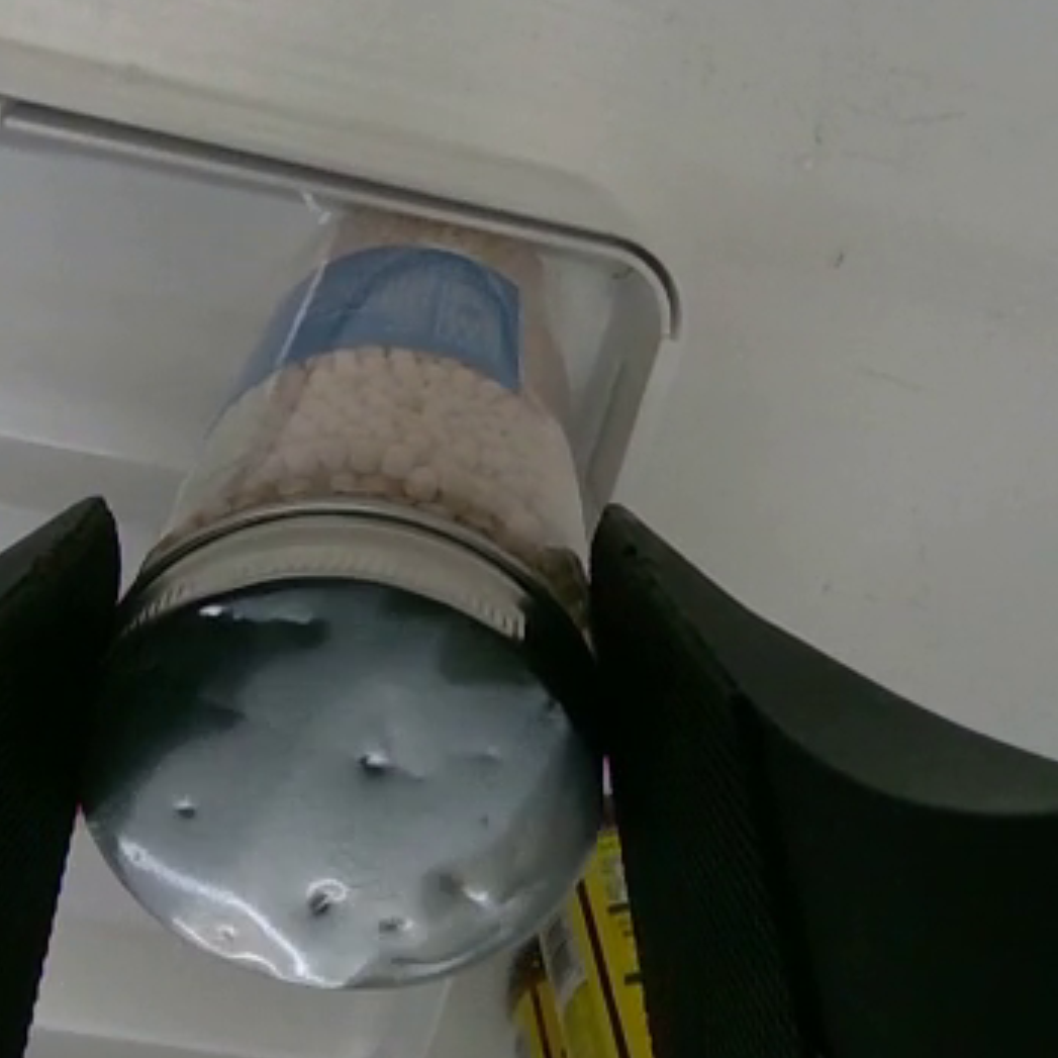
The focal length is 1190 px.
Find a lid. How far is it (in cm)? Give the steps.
Pixel: (338, 777)
Edges: (89, 751), (595, 751)
Size in the image = 595 - 89 = 506 px
Real size ≈ 5.2 cm
Distance = focal length · real size / size in the image = 1190 · 5.2 / 506 = 12.2 cm
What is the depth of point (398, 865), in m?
0.122
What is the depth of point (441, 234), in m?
0.220
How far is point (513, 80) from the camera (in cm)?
25.3
